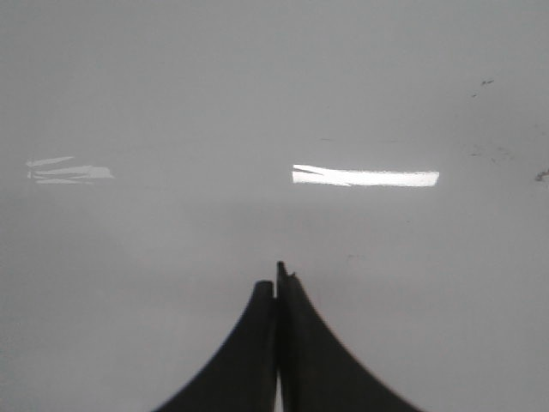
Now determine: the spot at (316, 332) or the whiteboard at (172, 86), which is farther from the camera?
the whiteboard at (172, 86)
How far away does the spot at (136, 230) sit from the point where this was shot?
38.2 cm
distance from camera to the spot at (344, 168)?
35.7 cm
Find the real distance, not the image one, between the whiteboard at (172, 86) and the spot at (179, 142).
5.0 cm
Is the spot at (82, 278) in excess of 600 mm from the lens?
no
